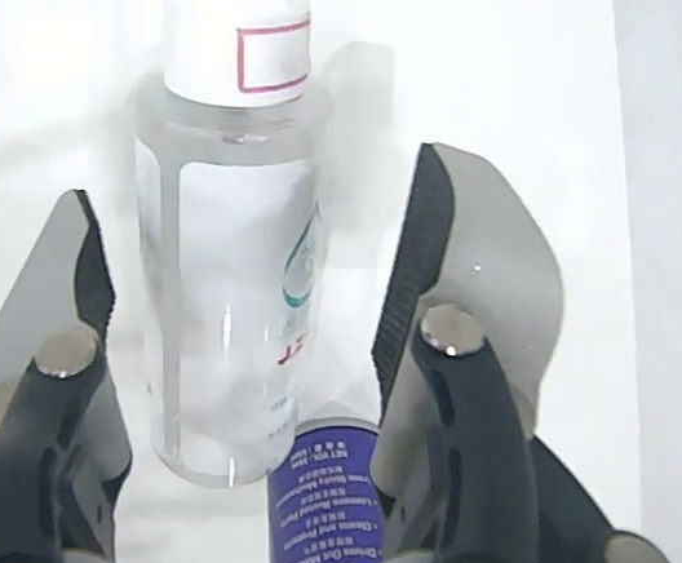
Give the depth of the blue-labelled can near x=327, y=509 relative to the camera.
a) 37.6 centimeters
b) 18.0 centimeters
b

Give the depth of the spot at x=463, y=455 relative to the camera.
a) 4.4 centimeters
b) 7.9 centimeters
b

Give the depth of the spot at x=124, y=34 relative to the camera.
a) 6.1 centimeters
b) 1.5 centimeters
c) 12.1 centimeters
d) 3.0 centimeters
c

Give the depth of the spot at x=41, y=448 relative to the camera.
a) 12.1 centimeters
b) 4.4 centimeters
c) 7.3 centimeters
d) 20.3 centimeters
c

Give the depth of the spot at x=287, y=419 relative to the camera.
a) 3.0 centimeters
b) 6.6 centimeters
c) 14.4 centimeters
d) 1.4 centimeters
c

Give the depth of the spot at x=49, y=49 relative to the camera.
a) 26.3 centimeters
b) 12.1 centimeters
b

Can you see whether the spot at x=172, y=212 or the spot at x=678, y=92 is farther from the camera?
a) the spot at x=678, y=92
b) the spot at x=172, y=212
a

